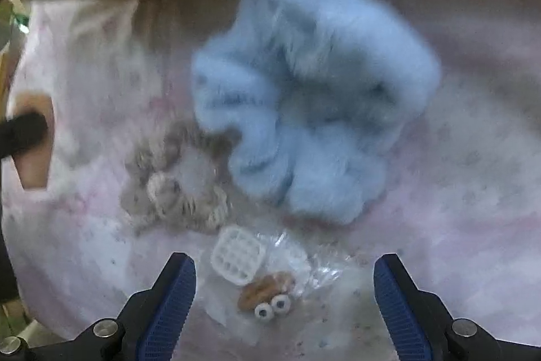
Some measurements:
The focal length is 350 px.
How much distance separates the camera from the fluffy light-blue scrunchie seen at (311, 96)?
Answer: 11.6 centimeters
I need the width of the fluffy light-blue scrunchie seen at (311, 96).
Answer: 7.4 centimeters
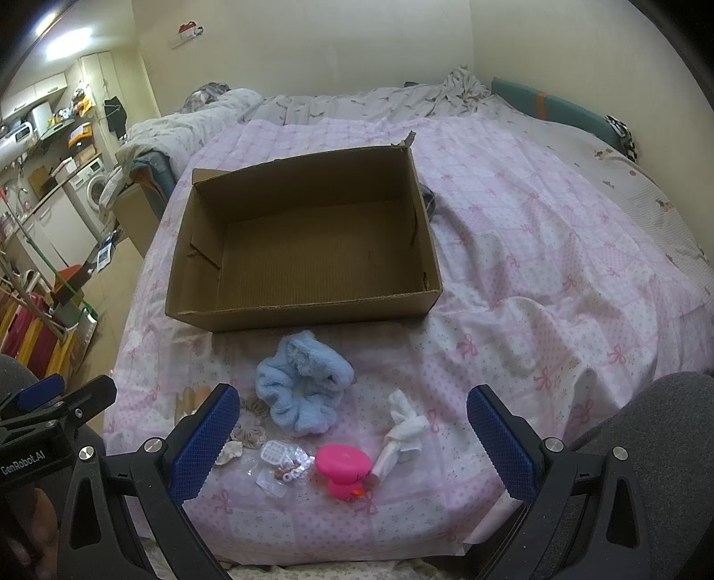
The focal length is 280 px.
How much distance separates the camera from the scrunchies seen at (303, 393)?
Answer: 23.7 centimeters
I need the width of the scrunchies seen at (303, 393).
Answer: 7.8 centimeters
